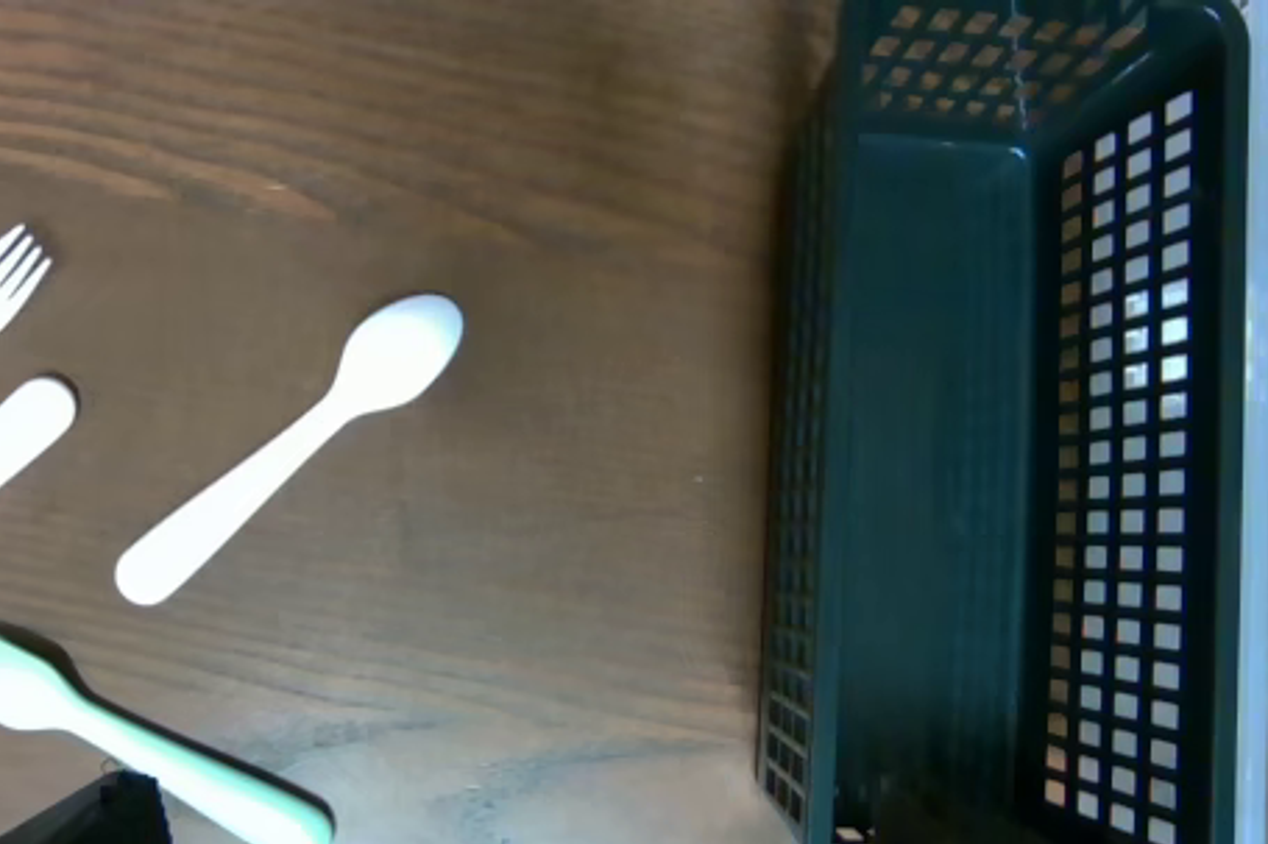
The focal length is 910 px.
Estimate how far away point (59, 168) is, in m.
0.335
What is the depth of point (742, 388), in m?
0.348
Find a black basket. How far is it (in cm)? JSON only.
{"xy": [999, 655], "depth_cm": 34.7}
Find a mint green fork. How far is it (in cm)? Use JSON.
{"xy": [9, 683], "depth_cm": 31.7}
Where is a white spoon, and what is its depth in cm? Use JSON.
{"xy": [405, 338], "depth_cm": 33.4}
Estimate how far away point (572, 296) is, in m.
0.345
